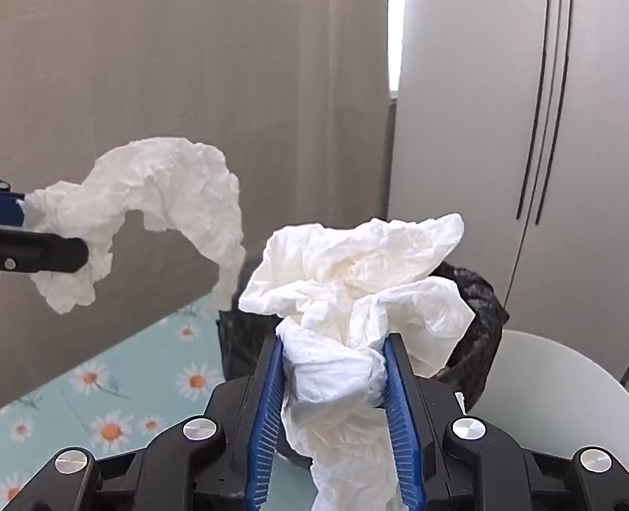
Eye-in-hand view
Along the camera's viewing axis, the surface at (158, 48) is 67.9 cm out.
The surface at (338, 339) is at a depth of 12.0 cm.
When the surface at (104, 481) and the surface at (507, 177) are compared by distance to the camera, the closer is the surface at (104, 481).
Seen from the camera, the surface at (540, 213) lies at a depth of 116.0 cm.
